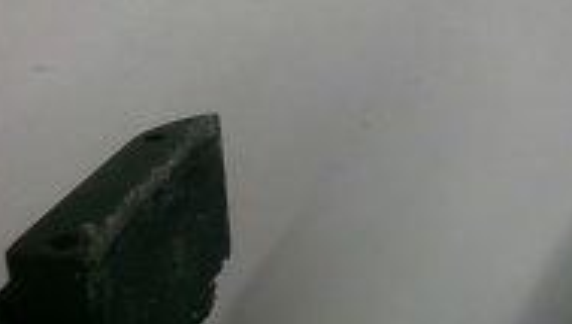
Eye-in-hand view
<question>How far is pixel (494, 95) from me, looking through this camera? Measure in cm. Just the number.</question>
<answer>13.1</answer>
<question>Tell me how far into the scene pixel (143, 62) sits, measured from the camera. Measure in cm. Just the number.</question>
<answer>14.3</answer>
<question>Quick one: depth of pixel (546, 274)? Measure in cm. Just the number.</question>
<answer>11.4</answer>
<question>Which one's nearer, pixel (119, 95) or pixel (570, 255)?</question>
<answer>pixel (570, 255)</answer>
<question>i need the depth for pixel (452, 119)
Measure in cm. Just the number.</question>
<answer>12.9</answer>
